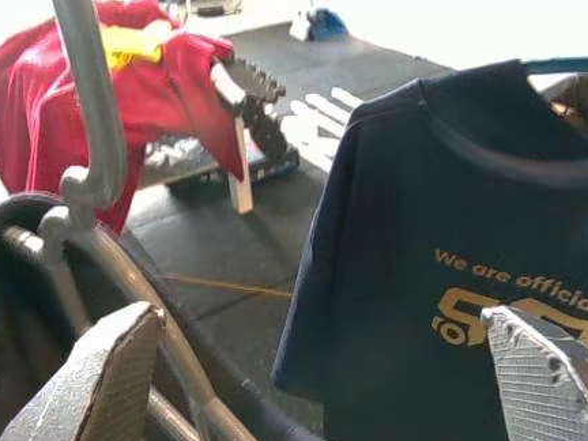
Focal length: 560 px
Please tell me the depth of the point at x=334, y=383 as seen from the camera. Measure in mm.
Depth: 516 millimeters.
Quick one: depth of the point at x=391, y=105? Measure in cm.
The camera is 38.6 centimeters from the point at x=391, y=105.
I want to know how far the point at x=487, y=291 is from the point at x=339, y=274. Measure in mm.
Estimated: 119 millimeters.
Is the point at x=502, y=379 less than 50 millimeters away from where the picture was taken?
No
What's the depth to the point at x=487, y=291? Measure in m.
Roughly 0.416 meters.
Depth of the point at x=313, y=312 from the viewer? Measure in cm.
It's 49.6 centimeters away.
